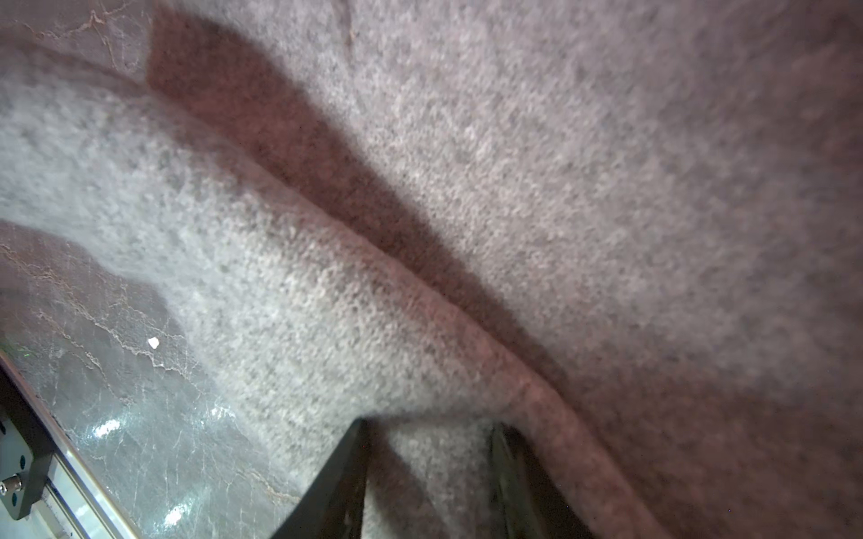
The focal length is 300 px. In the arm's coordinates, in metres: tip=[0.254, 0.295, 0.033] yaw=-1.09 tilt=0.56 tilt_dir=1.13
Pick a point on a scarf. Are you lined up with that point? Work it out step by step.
Scarf: at (561, 187)
Where the gripper would land: (428, 438)
Offset right in the image ≈ 0.037 m
Offset up in the image ≈ 0.074 m
Image right, in the arm's axes = (cos(yaw), sin(yaw)) = (cos(-1.09), sin(-1.09)) = (0.462, -0.887)
Image up, in the arm's axes = (-sin(yaw), cos(yaw)) = (0.887, 0.462)
Move = offset right * image right + offset up * image up = 0.037 * (0.462, -0.887) + 0.074 * (0.887, 0.462) = (0.083, 0.001) m
New position = tip + move = (0.254, 0.295) + (0.083, 0.001) = (0.337, 0.296) m
Distance to move = sqrt(0.083^2 + 0.001^2) = 0.083 m
Lined up (within 0.02 m)? 0.083 >= 0.02, so no
